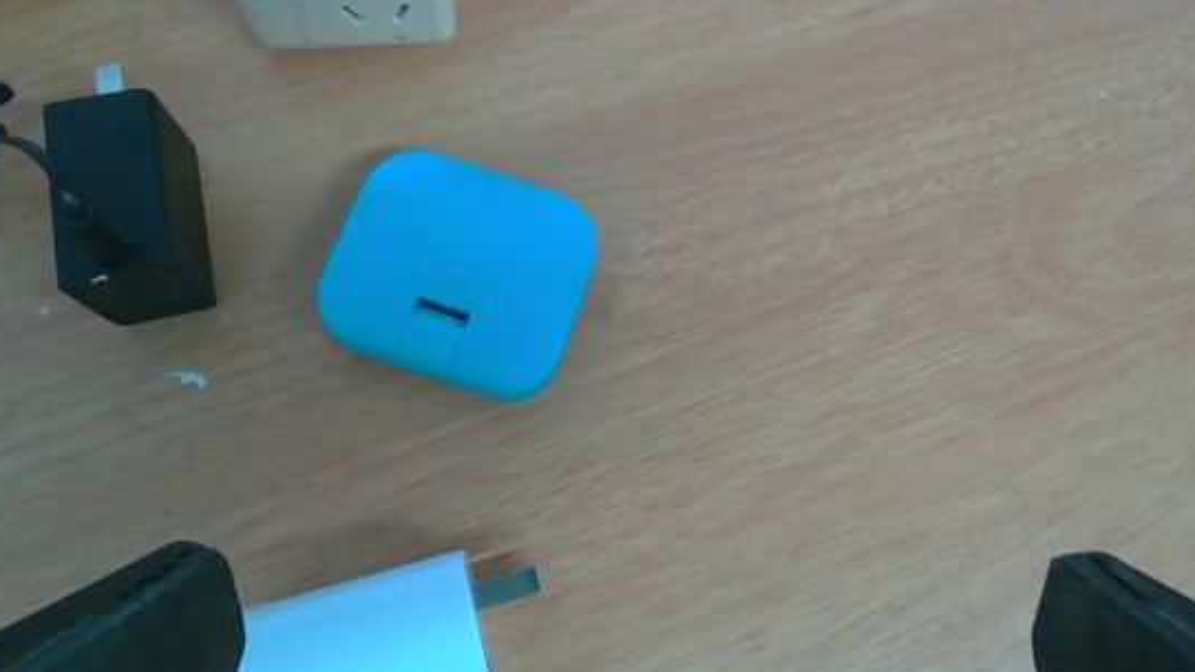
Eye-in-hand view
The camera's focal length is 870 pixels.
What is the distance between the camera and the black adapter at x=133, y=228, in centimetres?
Estimated at 20.0 cm.

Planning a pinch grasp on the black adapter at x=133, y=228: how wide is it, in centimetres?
3.5 cm wide.

